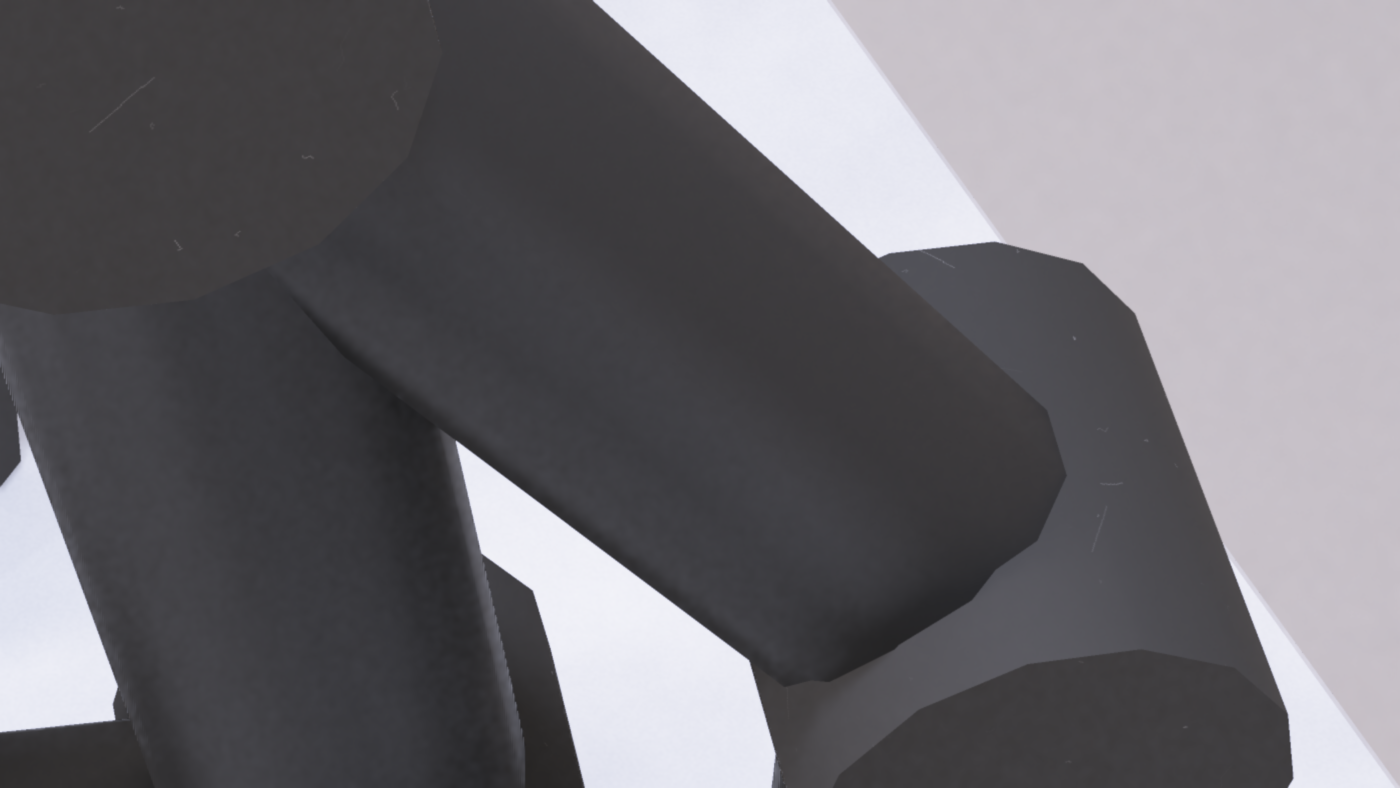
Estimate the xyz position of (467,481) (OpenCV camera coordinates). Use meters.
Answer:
(-0.042, 0.016, 0.780)

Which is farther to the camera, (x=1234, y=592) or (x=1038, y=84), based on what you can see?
(x=1038, y=84)

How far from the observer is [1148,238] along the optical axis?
1.81m

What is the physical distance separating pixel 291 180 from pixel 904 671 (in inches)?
5.25

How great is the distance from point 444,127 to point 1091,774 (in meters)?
0.15

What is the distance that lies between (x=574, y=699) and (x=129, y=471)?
9.49 inches

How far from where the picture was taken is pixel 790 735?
575 millimetres

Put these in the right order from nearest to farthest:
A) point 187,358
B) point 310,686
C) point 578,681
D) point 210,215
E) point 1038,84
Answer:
point 210,215 → point 187,358 → point 310,686 → point 578,681 → point 1038,84

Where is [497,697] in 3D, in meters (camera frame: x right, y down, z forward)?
(-0.027, 0.041, 0.593)

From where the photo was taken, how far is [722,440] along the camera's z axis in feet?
1.71

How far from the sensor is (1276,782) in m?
0.58

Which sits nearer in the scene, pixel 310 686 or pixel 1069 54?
pixel 310 686

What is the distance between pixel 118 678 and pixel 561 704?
8.8 centimetres

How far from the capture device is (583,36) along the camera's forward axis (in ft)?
1.63

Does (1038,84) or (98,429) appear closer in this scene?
(98,429)

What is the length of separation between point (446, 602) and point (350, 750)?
24mm

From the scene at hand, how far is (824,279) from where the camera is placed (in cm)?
52.9

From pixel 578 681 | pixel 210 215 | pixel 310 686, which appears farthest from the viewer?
pixel 578 681

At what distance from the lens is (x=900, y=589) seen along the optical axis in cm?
55.2

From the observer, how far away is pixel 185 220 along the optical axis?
1.504ft

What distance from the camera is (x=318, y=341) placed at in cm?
50.5

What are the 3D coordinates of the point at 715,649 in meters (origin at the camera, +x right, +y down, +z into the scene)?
(0.003, 0.044, 0.758)

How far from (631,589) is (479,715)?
179 mm
